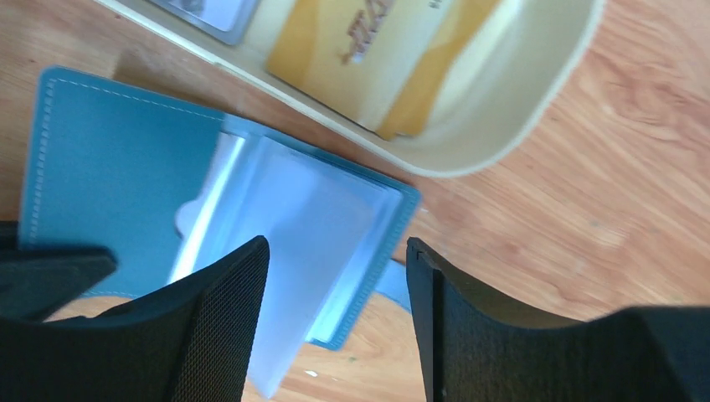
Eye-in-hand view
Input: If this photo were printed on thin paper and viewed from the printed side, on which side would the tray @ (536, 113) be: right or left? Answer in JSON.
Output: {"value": "right"}
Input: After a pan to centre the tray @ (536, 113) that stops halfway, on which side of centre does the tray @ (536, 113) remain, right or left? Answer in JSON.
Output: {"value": "right"}
